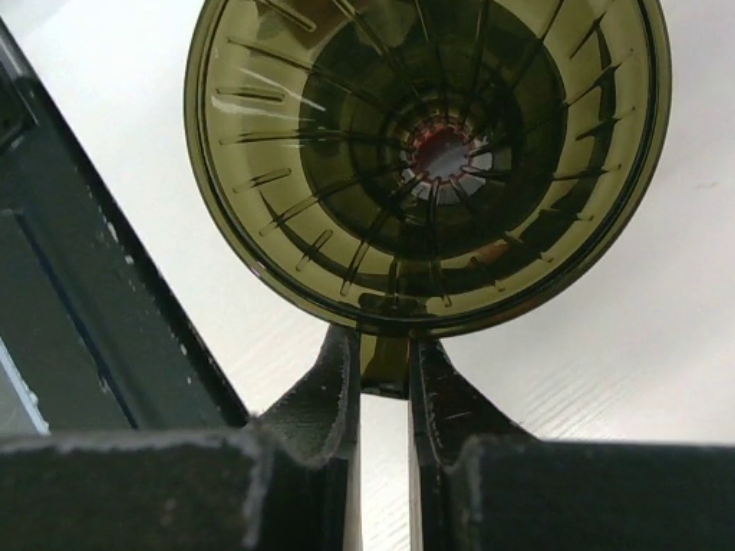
Could you estimate how far the spot at (237, 492) is from the camera? [centimeters] Digits only.
3.3
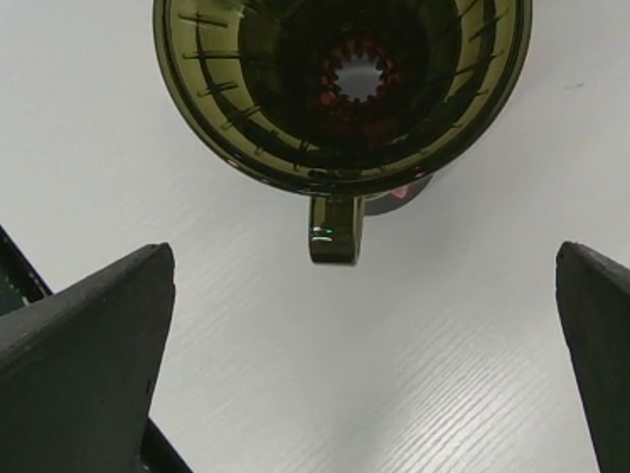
Could you estimate how far the spot at (255, 288) is from the camera? [centimeters] Digits only.
38.9
